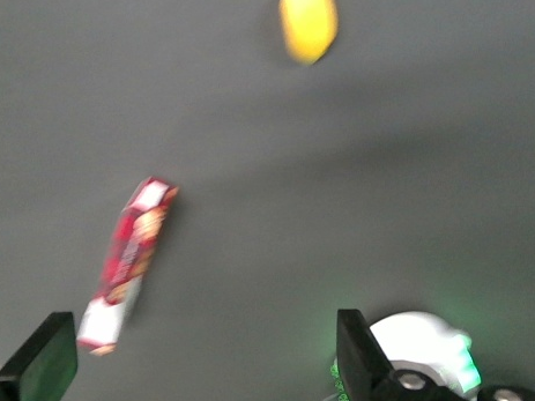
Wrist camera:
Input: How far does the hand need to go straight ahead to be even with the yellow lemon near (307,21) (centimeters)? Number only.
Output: 27.8
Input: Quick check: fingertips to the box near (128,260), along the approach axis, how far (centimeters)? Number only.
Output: 30.0
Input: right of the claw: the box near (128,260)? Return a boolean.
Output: false
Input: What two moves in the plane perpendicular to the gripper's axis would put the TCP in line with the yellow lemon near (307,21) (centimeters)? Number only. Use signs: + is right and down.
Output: (8.1, -14.4)
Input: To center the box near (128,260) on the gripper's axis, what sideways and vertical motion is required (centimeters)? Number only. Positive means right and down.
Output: (-9.9, 9.7)
